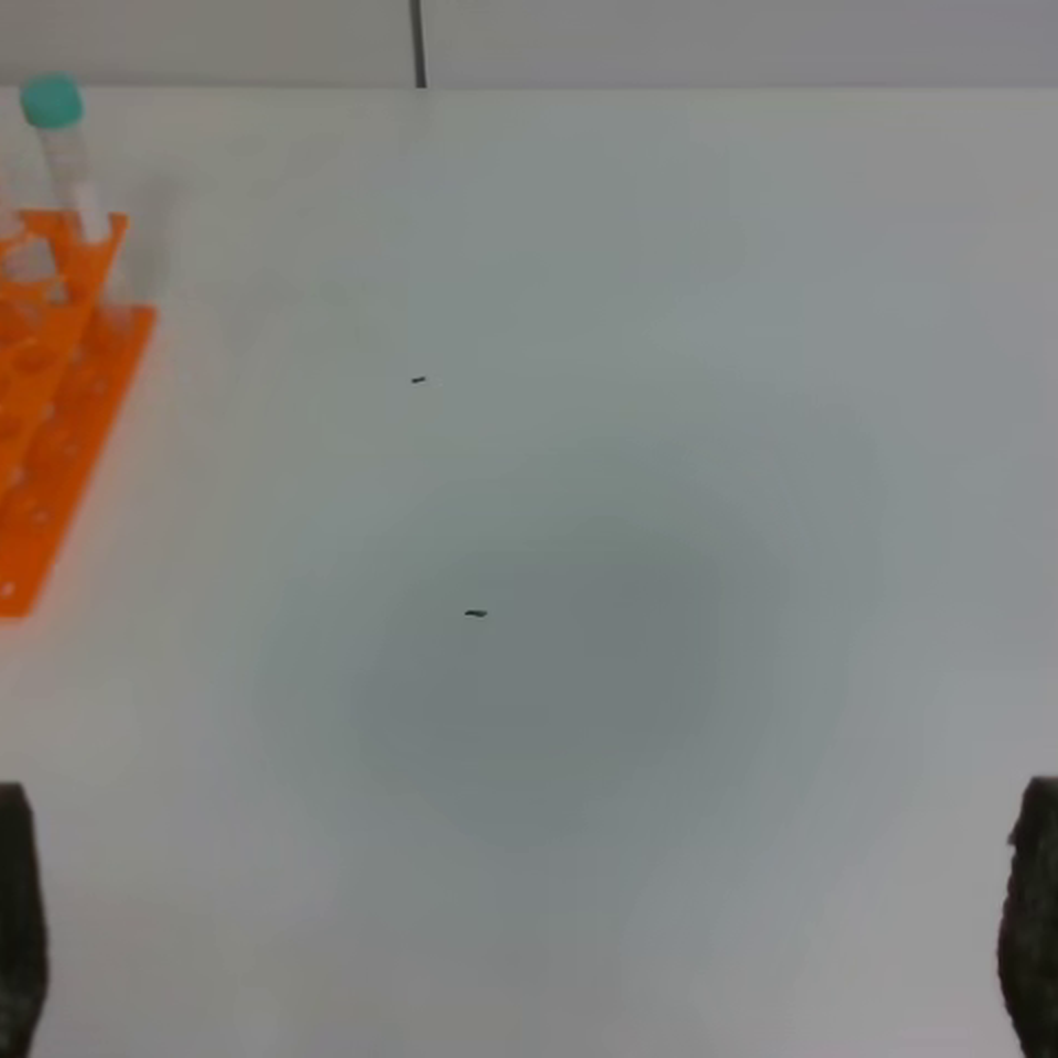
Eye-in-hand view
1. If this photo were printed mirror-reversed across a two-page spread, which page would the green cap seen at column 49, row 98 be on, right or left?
right
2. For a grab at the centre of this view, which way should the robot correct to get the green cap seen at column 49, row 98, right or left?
left
